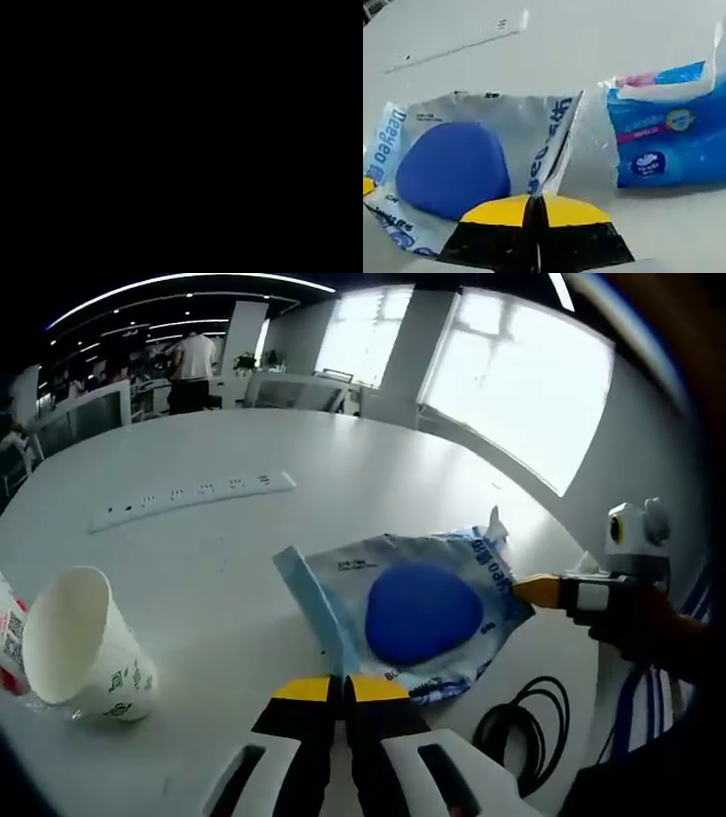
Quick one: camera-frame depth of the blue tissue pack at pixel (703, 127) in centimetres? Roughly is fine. 16 cm
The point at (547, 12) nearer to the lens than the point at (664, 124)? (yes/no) No
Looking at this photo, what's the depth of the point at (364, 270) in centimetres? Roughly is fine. 22 cm
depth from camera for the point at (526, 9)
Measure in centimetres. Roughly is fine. 41 cm
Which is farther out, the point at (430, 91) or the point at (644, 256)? The point at (430, 91)
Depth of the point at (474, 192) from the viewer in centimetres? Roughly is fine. 18 cm
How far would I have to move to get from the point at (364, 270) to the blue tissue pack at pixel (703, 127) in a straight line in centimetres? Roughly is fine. 32 cm
